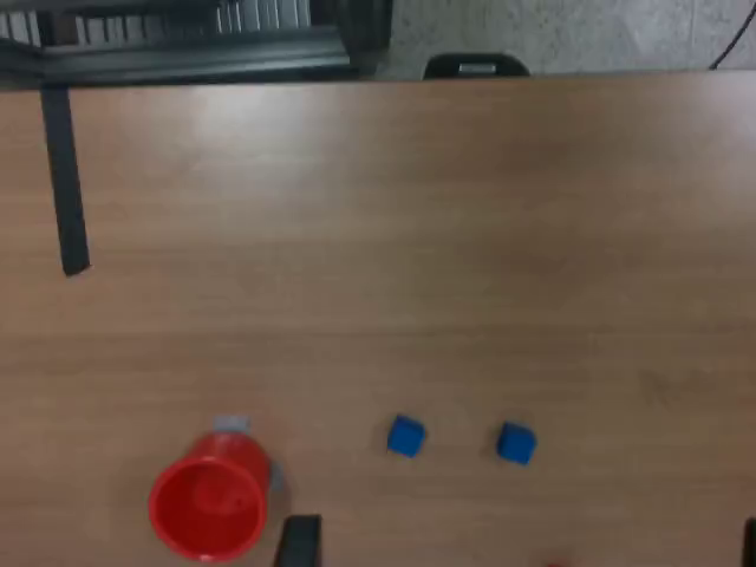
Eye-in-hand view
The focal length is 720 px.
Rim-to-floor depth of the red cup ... 7 centimeters
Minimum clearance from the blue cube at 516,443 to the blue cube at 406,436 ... 7 centimeters
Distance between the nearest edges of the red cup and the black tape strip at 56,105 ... 17 centimeters
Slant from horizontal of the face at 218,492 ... 1 degree
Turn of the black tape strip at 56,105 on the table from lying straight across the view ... 88 degrees
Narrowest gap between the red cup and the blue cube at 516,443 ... 20 centimeters
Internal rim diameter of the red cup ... 9 centimeters
